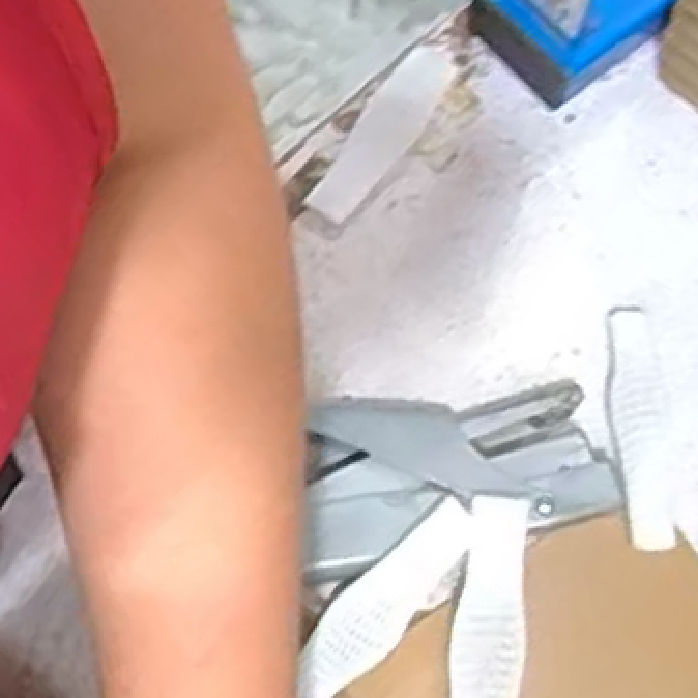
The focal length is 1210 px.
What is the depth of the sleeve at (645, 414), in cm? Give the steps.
Edges: (626, 306), (651, 552)
Actual size ≈ 9.7 cm
Size in the image = √((651 - 626)² + (552 - 306)²) = 247 px
Distance = focal length · actual size / size in the image = 1210 · 9.7 / 247 = 47.5 cm
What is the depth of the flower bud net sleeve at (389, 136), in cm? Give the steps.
Edges: (442, 45), (323, 224)
Actual size ≈ 9.5 cm
Size in the image = √((442 - 323)² + (224 - 45)²) = 215 px
Distance = focal length · actual size / size in the image = 1210 · 9.5 / 215 = 53.5 cm
